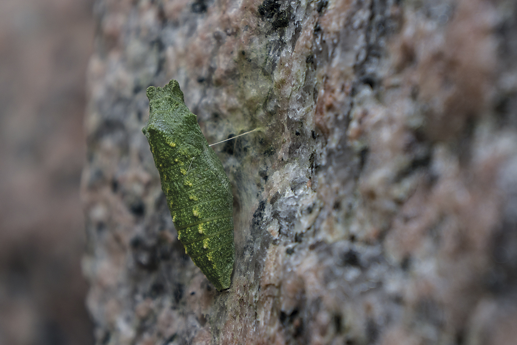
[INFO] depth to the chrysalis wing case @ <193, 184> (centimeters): 5.7
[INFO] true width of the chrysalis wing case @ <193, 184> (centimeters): 0.9
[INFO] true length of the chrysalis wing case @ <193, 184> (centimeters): 3.0
